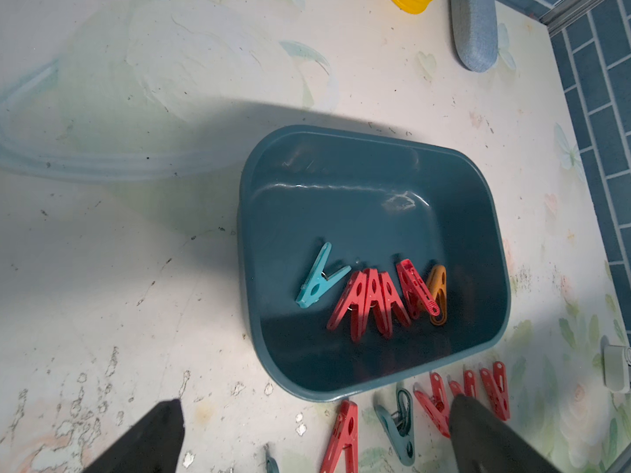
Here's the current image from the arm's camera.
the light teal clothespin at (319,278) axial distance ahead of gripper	0.137 metres
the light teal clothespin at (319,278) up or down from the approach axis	down
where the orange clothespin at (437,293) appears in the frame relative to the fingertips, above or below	above
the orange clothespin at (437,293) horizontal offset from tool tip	0.123 metres right
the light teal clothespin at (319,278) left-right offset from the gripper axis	0.002 metres right
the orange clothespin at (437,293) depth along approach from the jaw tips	0.179 metres
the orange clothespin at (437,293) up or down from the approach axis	down
